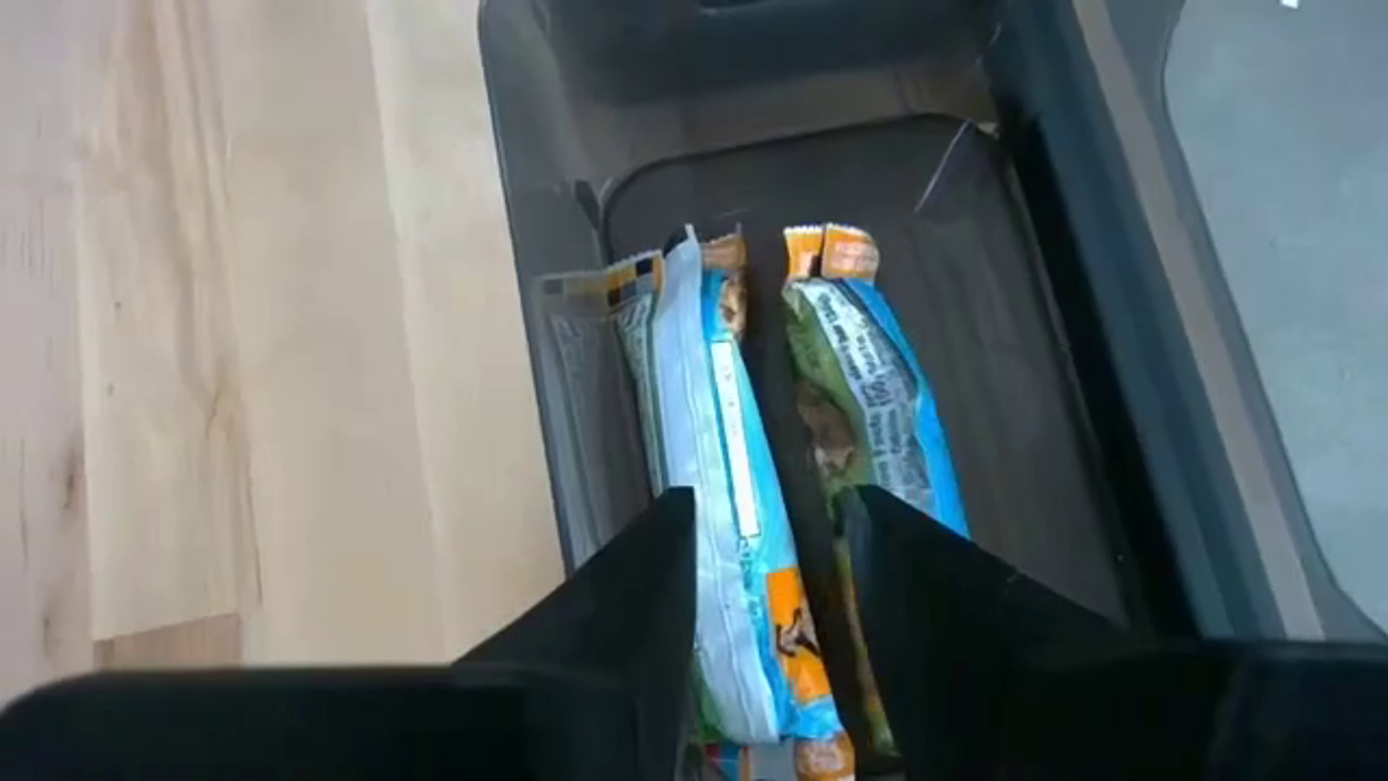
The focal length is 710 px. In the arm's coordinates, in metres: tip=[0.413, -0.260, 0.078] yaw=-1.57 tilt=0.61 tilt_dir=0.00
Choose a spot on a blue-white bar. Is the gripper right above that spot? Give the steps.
Blue-white bar: pixel (738, 630)
Spot straight below the gripper: (749, 530)
Gap right in the picture ≈ -0.003 m
Gap up in the picture ≈ -0.021 m
Picture right, in the arm's axes = (cos(yaw), sin(yaw)) = (cos(-1.57), sin(-1.57)) = (0.001, -1.000)
Picture up, in the arm's axes = (-sin(yaw), cos(yaw)) = (1.000, 0.001)
Move = gap right × picture right + gap up × picture up = -0.003 × (0.001, -1.000) + (-0.021) × (1.000, 0.001) = (-0.021, 0.003) m
Goal = tip + move = (0.413, -0.260) + (-0.021, 0.003) = (0.392, -0.257) m
Length of the move = √((-0.021)² + 0.003²) = 0.021 m
Lined up (within 0.02 m)? 0.021 ≥ 0.02, so no
